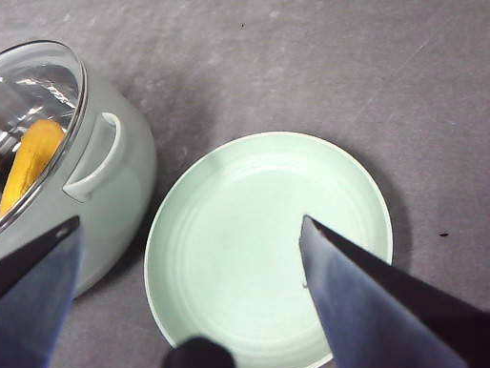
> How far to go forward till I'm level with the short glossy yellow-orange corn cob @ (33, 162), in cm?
In the gripper's forward direction, the gap from the tips to the short glossy yellow-orange corn cob @ (33, 162) measures 27.6cm.
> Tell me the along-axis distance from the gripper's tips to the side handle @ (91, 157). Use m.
The approach-axis offset between the TCP and the side handle @ (91, 157) is 0.201m.
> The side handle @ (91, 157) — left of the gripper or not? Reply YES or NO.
YES
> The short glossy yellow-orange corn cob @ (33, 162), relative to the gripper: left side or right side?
Relative to the end effector, the short glossy yellow-orange corn cob @ (33, 162) falls on the left.
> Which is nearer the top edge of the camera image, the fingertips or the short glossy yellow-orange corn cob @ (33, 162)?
The short glossy yellow-orange corn cob @ (33, 162) is nearer the top of the camera image than the fingertips.
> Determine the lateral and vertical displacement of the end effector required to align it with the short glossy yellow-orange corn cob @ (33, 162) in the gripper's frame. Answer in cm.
To center the short glossy yellow-orange corn cob @ (33, 162) on the tool axis, the gripper moves 15.6cm to the left and 9.9cm down.
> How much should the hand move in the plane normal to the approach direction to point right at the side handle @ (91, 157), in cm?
The alignment correction needed for the side handle @ (91, 157) in the end effector's frame is 8.0cm to the left and 6.3cm down.
